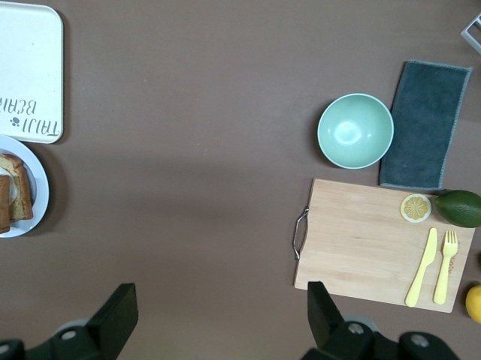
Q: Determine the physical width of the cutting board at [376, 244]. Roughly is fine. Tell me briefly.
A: The cutting board at [376, 244]: about 329 millimeters.
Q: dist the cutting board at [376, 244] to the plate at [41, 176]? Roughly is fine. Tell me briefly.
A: About 696 millimeters apart.
